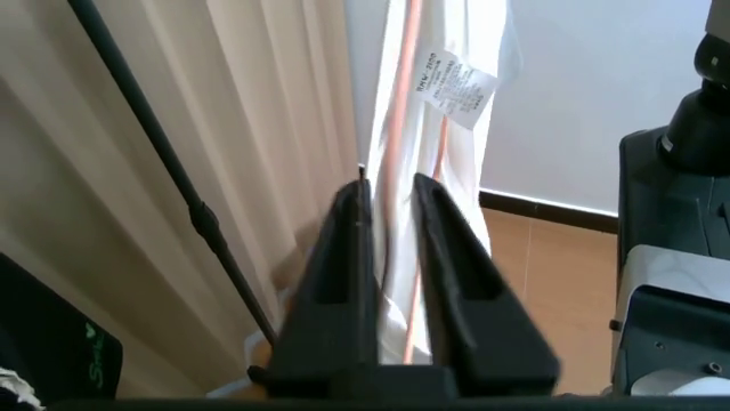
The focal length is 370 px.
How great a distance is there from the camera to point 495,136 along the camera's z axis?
1.328 meters

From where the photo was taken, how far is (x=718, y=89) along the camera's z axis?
372 mm

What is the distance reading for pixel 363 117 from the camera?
1484mm

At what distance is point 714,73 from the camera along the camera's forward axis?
0.358 meters
